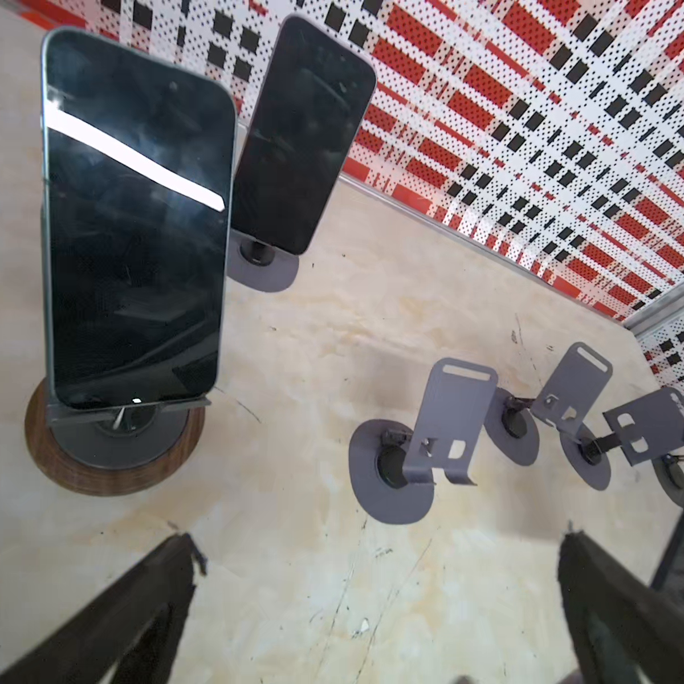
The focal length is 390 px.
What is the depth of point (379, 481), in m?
0.315
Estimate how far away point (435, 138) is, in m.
0.551
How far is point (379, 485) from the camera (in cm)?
31.4
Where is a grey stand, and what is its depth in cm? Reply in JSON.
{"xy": [263, 267], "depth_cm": 37.0}
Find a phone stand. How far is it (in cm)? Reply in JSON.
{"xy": [389, 497], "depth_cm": 31.2}
